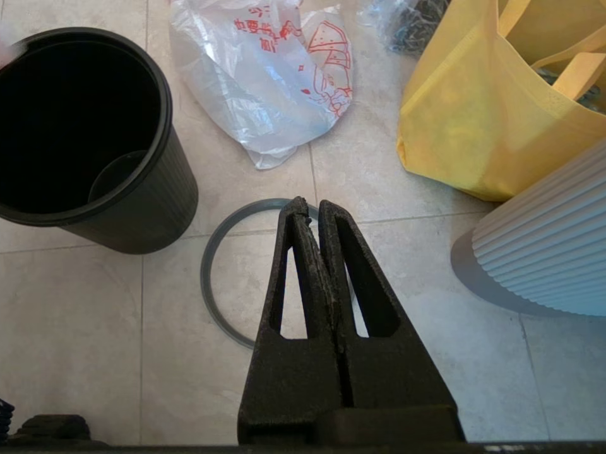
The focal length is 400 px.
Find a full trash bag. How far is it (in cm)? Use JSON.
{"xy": [271, 81], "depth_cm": 60.9}
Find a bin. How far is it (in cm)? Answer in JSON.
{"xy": [69, 136], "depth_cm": 59.6}
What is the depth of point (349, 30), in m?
0.76
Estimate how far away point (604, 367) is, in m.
0.62
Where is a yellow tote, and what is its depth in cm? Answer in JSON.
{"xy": [486, 120], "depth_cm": 52.3}
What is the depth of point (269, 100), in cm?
62.6
